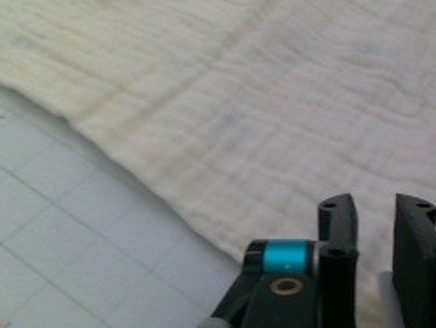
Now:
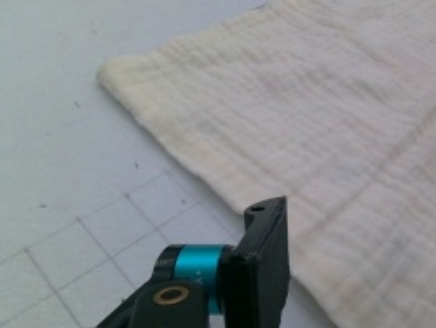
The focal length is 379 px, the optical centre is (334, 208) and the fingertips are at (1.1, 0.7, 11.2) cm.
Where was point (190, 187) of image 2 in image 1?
[11, 103]
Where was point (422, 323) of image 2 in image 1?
[250, 182]
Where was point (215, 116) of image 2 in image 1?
[33, 30]
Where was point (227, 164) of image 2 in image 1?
[46, 73]
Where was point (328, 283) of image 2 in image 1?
[147, 158]
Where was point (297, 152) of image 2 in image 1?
[128, 54]
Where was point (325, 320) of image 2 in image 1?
[142, 189]
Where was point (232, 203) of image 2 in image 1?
[49, 106]
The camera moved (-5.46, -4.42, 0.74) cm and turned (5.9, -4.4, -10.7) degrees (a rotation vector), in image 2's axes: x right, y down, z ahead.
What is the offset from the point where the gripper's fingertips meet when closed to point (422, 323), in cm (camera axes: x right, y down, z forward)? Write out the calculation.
In image 1: (250, 182)
Lens distortion: small
Corrected for the turn = (250, 182) rotated by (-5.9, 4.4, 10.7) degrees = (283, 209)
Shift in x = 283 - 422 = -139 px
Pixels from centre = 283 - 334 = -51 px
Depth = (focal length * move right - pixels from centre * move ahead) / shift = (379 * (-5.46) - (-51) * 0.74) / (-139) = (-2069.34 - (-37.74)) / (-139) = -2031.6 / (-139) = 14.6 cm
Right of the camera = (x - centre x) * depth / focal length = (422 - 334) * 14.6 / 379 = 3.4 cm
Down from the camera = (y - centre y) * depth / focal length = (323 - 208) * 14.6 / 379 = 4.4 cm
Offset = (right, down, depth) - fingertips = (3.4, 4.4, 14.6) - (1.1, 0.7, 11.2) = (2.3, 3.7, 3.4) cm
Between the fingers? no
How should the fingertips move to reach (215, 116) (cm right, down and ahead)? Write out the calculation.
In image 1: (33, 30)
Lens distortion: small
Corrected for the turn = (33, 30) rotated by (-5.9, 4.4, 10.7) degrees = (120, 39)
Shift in x = 120 - 215 = -95 px
Pixels from centre = 120 - 334 = -214 px
Depth = (focal length * move right - pixels from centre * move ahead) / shift = (379 * (-5.46) - (-214) * 0.74) / (-95) = (-2069.34 - (-158.36)) / (-95) = -1910.98 / (-95) = 20.1 cm
Right of the camera = (x - centre x) * depth / focal length = (215 - 334) * 20.1 / 379 = -6.3 cm
Down from the camera = (y - centre y) * depth / focal length = (116 - 208) * 20.1 / 379 = -4.9 cm
Offset = (right, down, depth) - fingertips = (-6.3, -4.9, 20.1) - (1.1, 0.7, 11.2) = (-7.4, -5.6, 8.9) cm
Between the fingers? no
